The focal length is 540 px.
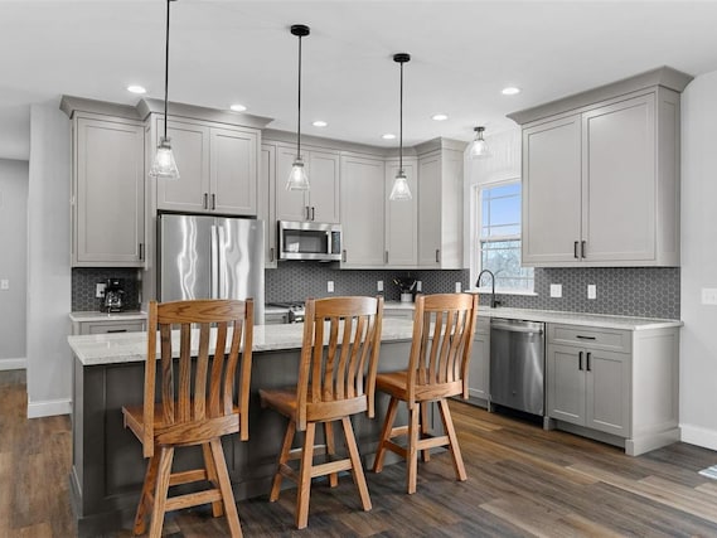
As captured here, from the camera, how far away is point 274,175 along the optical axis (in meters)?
5.32

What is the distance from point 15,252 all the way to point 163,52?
469 cm

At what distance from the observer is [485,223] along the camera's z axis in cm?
567

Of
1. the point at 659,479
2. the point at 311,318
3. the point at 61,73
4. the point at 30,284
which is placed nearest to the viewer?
the point at 311,318

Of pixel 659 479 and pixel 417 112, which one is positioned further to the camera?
pixel 417 112

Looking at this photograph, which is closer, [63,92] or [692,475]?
[692,475]

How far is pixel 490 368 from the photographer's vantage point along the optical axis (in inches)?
184

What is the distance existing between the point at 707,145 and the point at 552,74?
118 centimetres

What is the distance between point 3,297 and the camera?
22.3 feet

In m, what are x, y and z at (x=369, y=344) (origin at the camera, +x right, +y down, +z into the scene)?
(0.06, 0.39, 2.78)

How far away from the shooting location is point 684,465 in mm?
3360

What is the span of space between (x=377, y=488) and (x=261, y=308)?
2188mm

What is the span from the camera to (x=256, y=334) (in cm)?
312

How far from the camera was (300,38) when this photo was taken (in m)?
3.26

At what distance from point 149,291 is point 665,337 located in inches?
157

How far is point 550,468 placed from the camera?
3343 mm

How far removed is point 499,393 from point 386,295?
88.2 inches

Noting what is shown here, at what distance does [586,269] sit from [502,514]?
2.53 meters

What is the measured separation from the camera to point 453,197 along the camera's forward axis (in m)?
5.76

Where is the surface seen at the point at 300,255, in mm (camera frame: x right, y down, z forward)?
(-574, -138, 5375)

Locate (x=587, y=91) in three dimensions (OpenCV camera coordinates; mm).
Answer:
(1749, -1355, 4071)

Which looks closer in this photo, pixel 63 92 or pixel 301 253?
pixel 63 92

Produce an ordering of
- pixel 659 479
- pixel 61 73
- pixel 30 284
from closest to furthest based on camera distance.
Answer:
pixel 659 479 → pixel 61 73 → pixel 30 284
